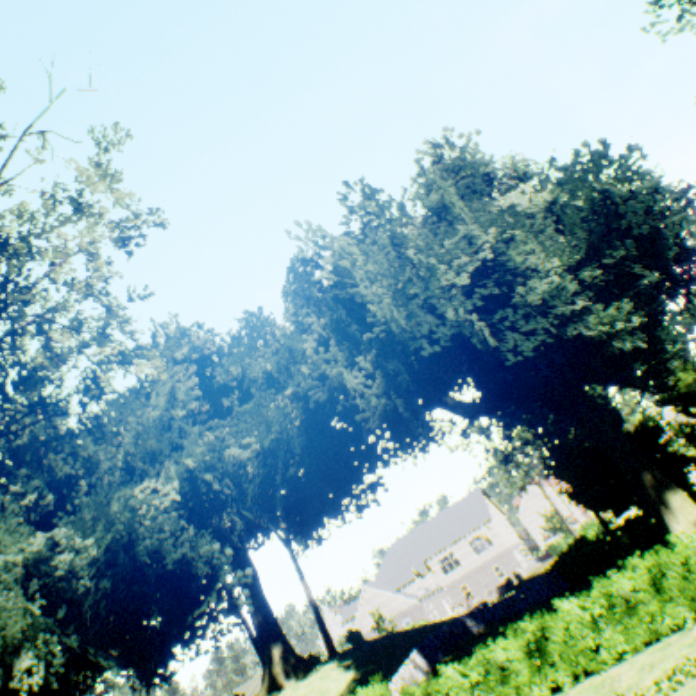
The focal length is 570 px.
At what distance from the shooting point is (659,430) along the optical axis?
52453 millimetres

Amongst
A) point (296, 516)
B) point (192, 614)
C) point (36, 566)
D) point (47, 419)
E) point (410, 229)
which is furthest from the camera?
point (296, 516)

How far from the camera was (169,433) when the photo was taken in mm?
39998

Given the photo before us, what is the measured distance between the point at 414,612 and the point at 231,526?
38.4 meters

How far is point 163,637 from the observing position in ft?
121

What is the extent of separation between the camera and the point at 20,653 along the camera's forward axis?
97.2ft

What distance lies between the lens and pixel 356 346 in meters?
33.9

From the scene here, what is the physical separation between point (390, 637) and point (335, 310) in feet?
90.8

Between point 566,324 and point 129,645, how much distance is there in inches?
1149

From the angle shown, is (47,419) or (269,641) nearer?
(47,419)

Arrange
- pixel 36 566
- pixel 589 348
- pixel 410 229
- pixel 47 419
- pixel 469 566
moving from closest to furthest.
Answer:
pixel 47 419, pixel 589 348, pixel 36 566, pixel 410 229, pixel 469 566

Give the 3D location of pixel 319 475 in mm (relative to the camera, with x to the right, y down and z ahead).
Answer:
(-2672, 10243, 49682)

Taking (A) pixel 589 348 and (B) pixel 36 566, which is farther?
(B) pixel 36 566

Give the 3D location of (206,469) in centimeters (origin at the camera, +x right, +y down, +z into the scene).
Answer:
(-965, 803, 3905)

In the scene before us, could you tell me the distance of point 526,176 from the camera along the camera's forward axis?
4134 centimetres

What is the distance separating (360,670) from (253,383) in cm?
2346

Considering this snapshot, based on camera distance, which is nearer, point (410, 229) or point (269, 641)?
point (410, 229)

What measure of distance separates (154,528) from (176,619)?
838cm

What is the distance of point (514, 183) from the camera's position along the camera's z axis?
130 ft

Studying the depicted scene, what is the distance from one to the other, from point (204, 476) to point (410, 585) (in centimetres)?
4483

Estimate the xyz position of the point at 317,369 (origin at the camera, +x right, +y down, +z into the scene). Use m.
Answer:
(-1.78, 1.04, 31.71)

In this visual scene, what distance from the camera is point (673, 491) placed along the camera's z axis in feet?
108

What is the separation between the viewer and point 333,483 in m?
48.9
